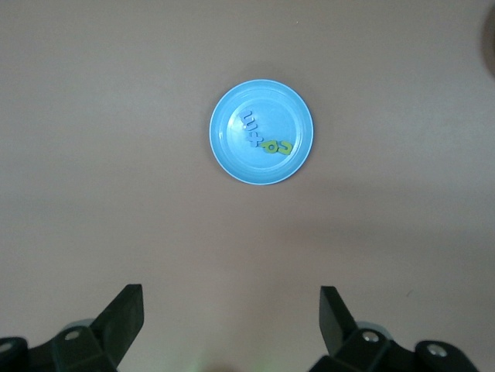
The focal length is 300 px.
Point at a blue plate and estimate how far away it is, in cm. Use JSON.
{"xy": [261, 123], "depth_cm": 59.0}
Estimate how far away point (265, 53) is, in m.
0.575
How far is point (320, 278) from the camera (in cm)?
64.3
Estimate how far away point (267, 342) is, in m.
0.671
